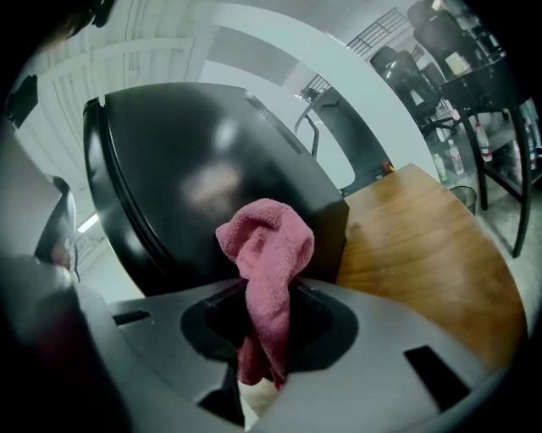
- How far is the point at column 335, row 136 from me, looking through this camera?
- Roughly 926 mm.
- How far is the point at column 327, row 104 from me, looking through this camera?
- Roughly 801 mm.
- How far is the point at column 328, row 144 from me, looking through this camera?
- Roughly 1017 mm.
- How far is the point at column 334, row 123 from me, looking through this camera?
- Roughly 868 mm.
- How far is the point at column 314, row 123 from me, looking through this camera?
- Roughly 990 mm.
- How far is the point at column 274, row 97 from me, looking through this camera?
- Roughly 1977 mm.
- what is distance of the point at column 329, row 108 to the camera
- Roughly 818 mm.
